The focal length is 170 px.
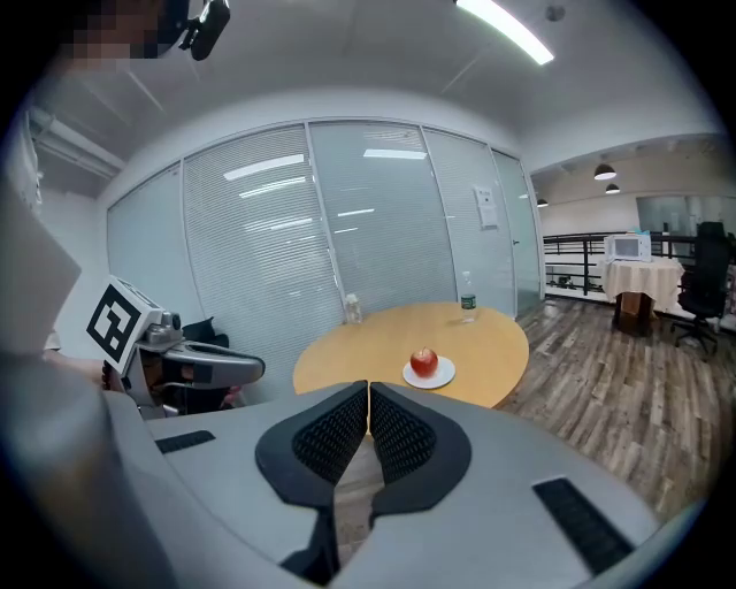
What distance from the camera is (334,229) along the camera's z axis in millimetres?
1196

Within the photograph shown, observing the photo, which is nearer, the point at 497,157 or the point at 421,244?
the point at 421,244

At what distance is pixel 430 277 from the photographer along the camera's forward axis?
58.14 inches

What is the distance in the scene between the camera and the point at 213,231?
939 millimetres

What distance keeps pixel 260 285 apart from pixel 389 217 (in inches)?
42.88

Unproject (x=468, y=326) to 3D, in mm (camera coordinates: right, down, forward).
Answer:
(427, 130, 685)

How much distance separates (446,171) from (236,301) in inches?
84.85

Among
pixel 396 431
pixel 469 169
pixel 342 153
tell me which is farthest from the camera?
pixel 469 169

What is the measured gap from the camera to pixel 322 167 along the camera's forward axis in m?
1.108

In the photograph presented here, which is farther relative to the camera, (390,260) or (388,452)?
(390,260)

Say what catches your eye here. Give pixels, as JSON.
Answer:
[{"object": "covered table", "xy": [630, 275]}]

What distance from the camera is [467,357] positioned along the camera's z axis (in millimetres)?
490

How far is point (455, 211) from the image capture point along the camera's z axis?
1.489 metres

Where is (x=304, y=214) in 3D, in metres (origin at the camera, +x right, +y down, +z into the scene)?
(-0.466, -0.579, 1.122)

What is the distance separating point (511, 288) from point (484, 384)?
2.166 m

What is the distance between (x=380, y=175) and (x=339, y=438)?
157.7cm

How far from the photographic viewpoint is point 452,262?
5.025 ft

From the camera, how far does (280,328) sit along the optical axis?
115.3 cm
